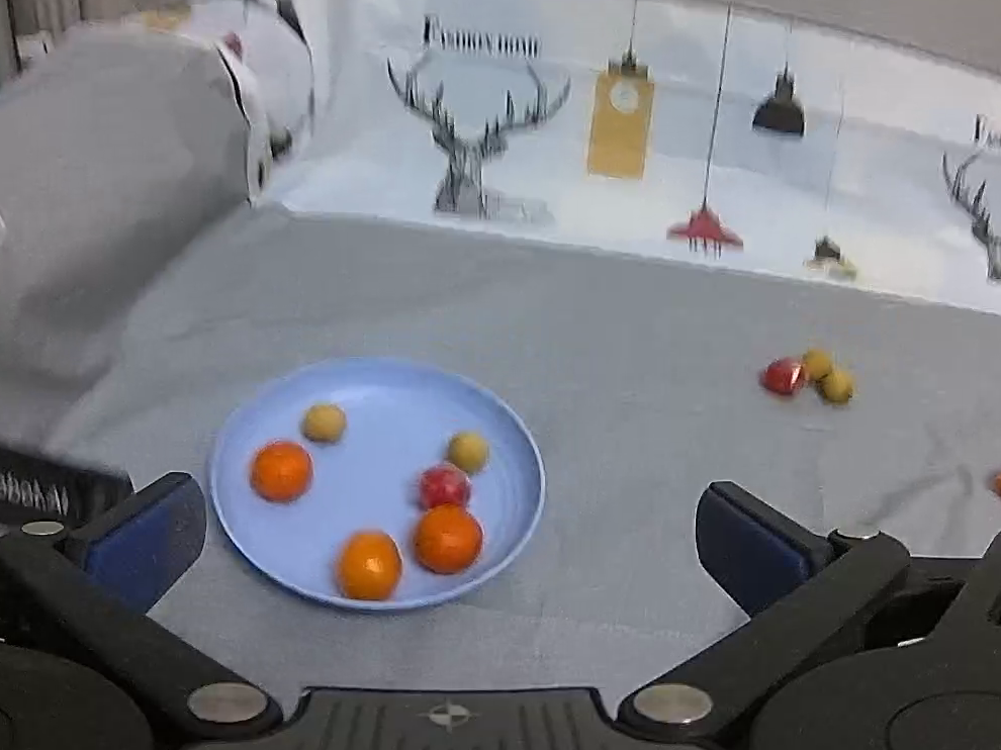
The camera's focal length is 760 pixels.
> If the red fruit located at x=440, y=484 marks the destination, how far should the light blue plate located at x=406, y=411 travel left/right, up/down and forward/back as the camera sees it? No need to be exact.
Right 2 centimetres, down 3 centimetres, back 7 centimetres.
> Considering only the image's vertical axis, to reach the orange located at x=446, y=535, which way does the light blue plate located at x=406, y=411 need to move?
Down.
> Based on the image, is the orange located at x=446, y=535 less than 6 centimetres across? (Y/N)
Y.
